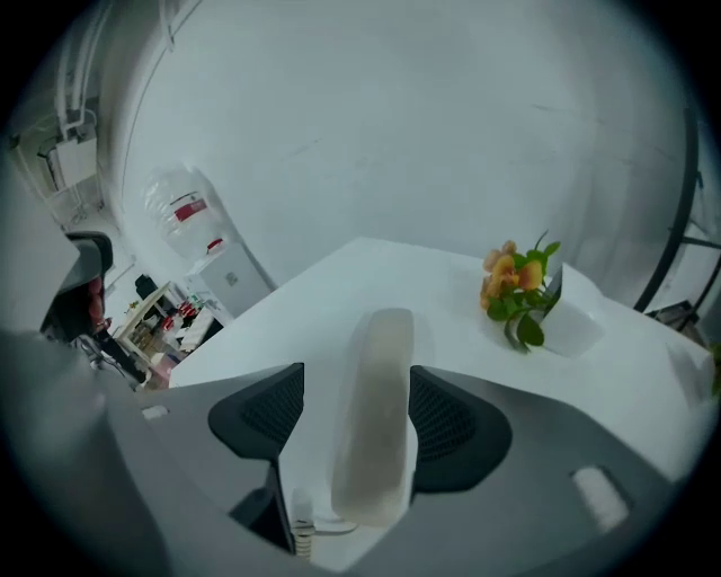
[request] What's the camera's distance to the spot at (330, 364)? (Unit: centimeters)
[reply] Somewhere near 19.2 centimeters.
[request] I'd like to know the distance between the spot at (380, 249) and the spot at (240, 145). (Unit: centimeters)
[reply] Somewhere around 67.9 centimeters.
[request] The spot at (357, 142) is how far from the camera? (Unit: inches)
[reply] Looks like 15.8 inches.
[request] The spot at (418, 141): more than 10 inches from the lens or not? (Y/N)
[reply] Y
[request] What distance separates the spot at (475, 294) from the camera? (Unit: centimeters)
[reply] About 20.7 centimeters from the camera.
